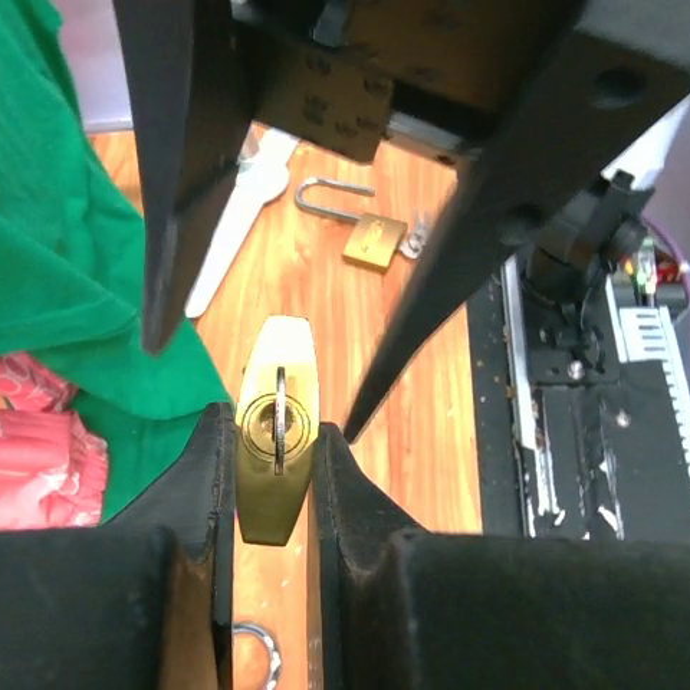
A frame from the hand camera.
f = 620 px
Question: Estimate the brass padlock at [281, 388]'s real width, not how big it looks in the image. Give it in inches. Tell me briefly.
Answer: The span of the brass padlock at [281, 388] from edge to edge is 0.6 in.

